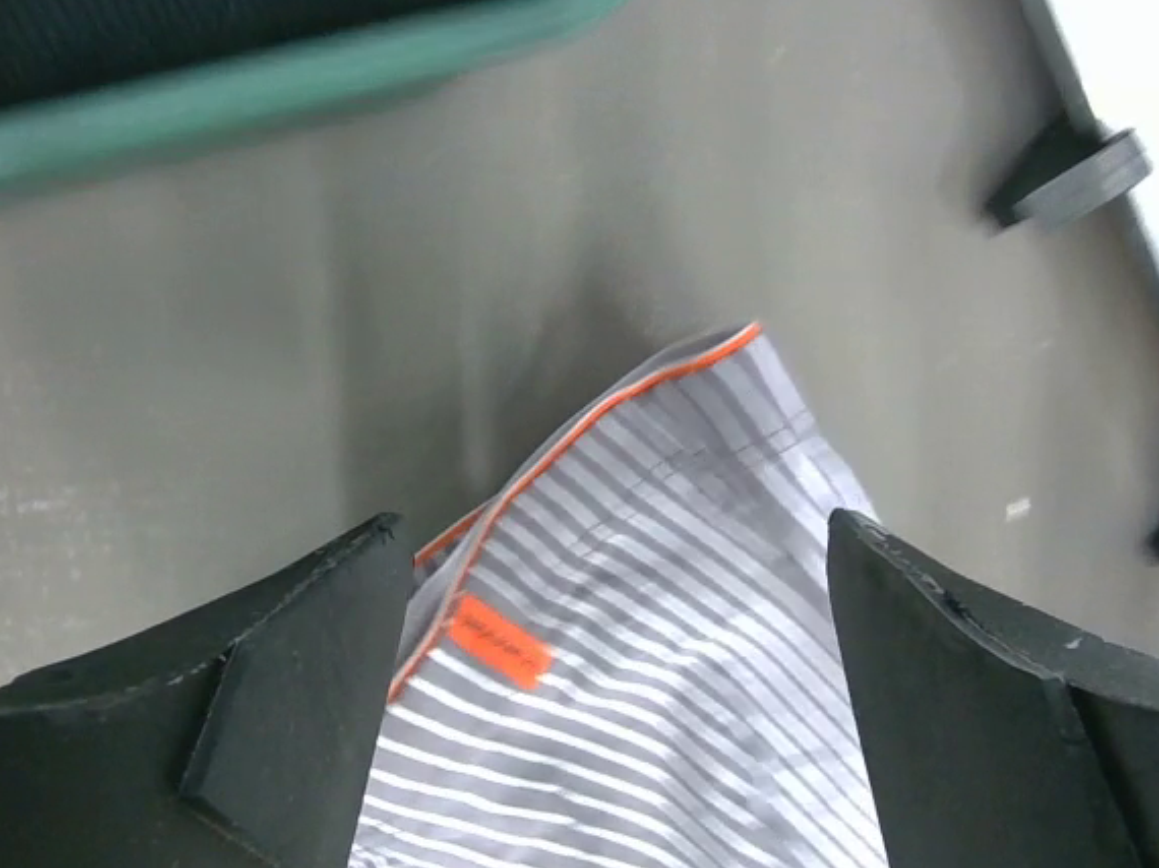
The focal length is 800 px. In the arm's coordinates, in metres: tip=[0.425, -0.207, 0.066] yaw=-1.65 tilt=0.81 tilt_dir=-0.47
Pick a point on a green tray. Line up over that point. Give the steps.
Green tray: at (51, 139)
Going straight down, the gripper lands at: (543, 484)
Offset right in the picture ≈ -0.076 m
Offset up in the picture ≈ 0.058 m
Picture right, in the arm's axes = (cos(yaw), sin(yaw)) = (cos(-1.65), sin(-1.65)) = (-0.079, -0.997)
Picture up, in the arm's axes = (-sin(yaw), cos(yaw)) = (0.997, -0.079)
Move = offset right × picture right + offset up × picture up = -0.076 × (-0.079, -0.997) + 0.058 × (0.997, -0.079) = (0.064, 0.071) m
Goal = tip + move = (0.425, -0.207) + (0.064, 0.071) = (0.489, -0.136) m
Length of the move = √(0.064² + 0.071²) = 0.096 m
Lined up already (within 0.02 m)? 0.096 ≥ 0.02, so no
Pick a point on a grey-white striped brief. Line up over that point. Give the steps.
Grey-white striped brief: at (621, 734)
Going straight down, the gripper lands at: (543, 484)
Offset right in the picture ≈ 0.022 m
Offset up in the picture ≈ -0.072 m
Picture right, in the arm's axes = (cos(yaw), sin(yaw)) = (cos(-1.65), sin(-1.65)) = (-0.079, -0.997)
Picture up, in the arm's axes = (-sin(yaw), cos(yaw)) = (0.997, -0.079)
Move = offset right × picture right + offset up × picture up = 0.022 × (-0.079, -0.997) + (-0.072) × (0.997, -0.079) = (-0.074, -0.016) m
Goal = tip + move = (0.425, -0.207) + (-0.074, -0.016) = (0.351, -0.223) m
Length of the move = √((-0.074)² + (-0.016)²) = 0.076 m
Lined up already (within 0.02 m)? 0.076 ≥ 0.02, so no
